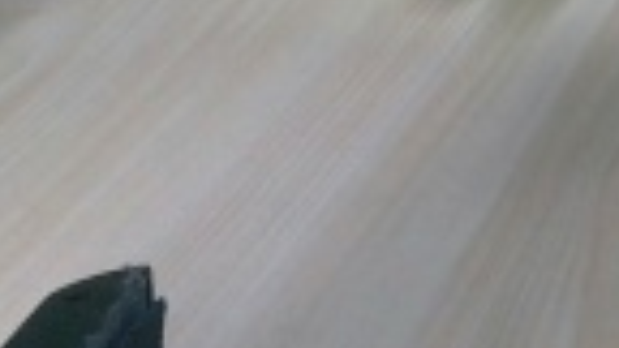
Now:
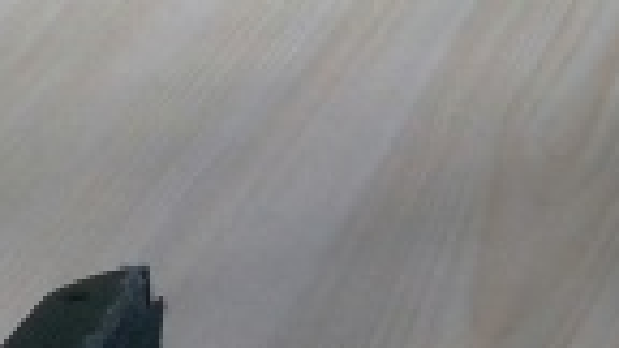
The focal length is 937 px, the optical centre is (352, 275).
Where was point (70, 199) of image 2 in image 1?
[202, 221]
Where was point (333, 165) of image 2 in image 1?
[445, 207]
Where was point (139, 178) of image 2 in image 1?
[266, 206]
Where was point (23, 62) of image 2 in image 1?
[156, 90]
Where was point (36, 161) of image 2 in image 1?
[169, 183]
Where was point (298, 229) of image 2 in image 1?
[414, 265]
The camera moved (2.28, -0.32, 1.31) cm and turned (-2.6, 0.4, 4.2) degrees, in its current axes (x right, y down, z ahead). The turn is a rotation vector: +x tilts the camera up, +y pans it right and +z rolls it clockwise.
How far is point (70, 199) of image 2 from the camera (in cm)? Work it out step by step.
In image 1: (202, 221)
Lens distortion: small
Corrected for the turn = (202, 221) rotated by (2.6, -0.4, -4.2) degrees = (190, 190)
Shift in x = 190 - 70 = 120 px
Pixels from centre = 190 - 352 = -162 px
Depth = (focal length × move right - pixels from centre × move ahead) / shift = (937 × 2.28 - (-162) × 1.31) / 120 = (2136.36 - (-212.22)) / 120 = 2348.58 / 120 = 19.6 cm
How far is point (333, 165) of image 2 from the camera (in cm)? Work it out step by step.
In image 1: (445, 207)
Lens distortion: small
Corrected for the turn = (445, 207) rotated by (2.6, -0.4, -4.2) degrees = (432, 158)
Shift in x = 432 - 333 = 99 px
Pixels from centre = 432 - 352 = 80 px
Depth = (focal length × move right - pixels from centre × move ahead) / shift = (937 × 2.28 - 80 × 1.31) / 99 = (2136.36 - 104.8) / 99 = 2031.56 / 99 = 20.5 cm
